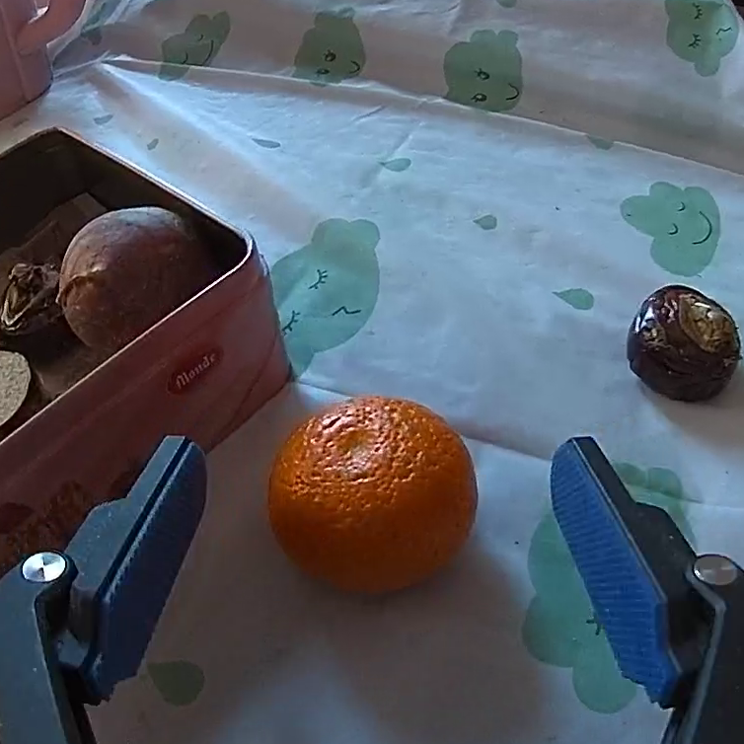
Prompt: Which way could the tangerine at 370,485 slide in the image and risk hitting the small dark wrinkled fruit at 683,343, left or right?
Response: right

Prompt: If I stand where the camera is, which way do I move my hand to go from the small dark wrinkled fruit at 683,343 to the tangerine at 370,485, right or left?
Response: left

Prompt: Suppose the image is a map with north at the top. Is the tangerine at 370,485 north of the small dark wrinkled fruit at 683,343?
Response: no

